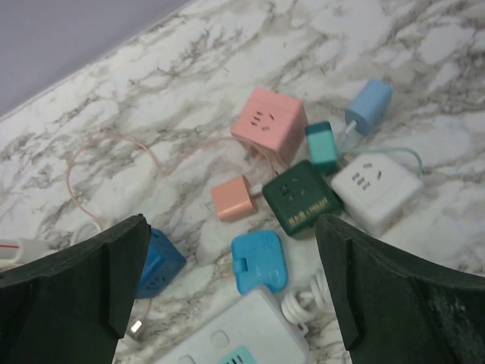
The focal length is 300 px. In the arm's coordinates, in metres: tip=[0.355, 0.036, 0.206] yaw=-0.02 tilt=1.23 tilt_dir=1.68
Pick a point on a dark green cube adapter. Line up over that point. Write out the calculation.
Dark green cube adapter: pixel (298, 195)
Where the gripper would land: (300, 256)
Error right in the picture ~ 0.013 m
Error up in the picture ~ 0.050 m
Picture right, in the arm's axes = (cos(yaw), sin(yaw)) = (cos(-0.02), sin(-0.02)) = (1.000, -0.020)
Picture up, in the arm's axes = (-sin(yaw), cos(yaw)) = (0.020, 1.000)
Move = error right * picture right + error up * picture up = 0.013 * (1.000, -0.020) + 0.050 * (0.020, 1.000) = (0.014, 0.050) m
New position = tip + move = (0.355, 0.036) + (0.014, 0.050) = (0.369, 0.086) m
Distance to move = sqrt(0.014**2 + 0.050**2) = 0.052 m
Already lined up (within 0.02 m)? 0.052 >= 0.02, so no
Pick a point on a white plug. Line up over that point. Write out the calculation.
White plug: pixel (374, 186)
Where the gripper would land: (300, 256)
Error right in the picture ~ 0.079 m
Error up in the picture ~ 0.051 m
Picture right, in the arm's axes = (cos(yaw), sin(yaw)) = (cos(-0.02), sin(-0.02)) = (1.000, -0.020)
Picture up, in the arm's axes = (-sin(yaw), cos(yaw)) = (0.020, 1.000)
Move = error right * picture right + error up * picture up = 0.079 * (1.000, -0.020) + 0.051 * (0.020, 1.000) = (0.080, 0.049) m
New position = tip + move = (0.355, 0.036) + (0.080, 0.049) = (0.435, 0.085) m
Distance to move = sqrt(0.080**2 + 0.049**2) = 0.094 m
Already lined up (within 0.02 m)? 0.094 >= 0.02, so no
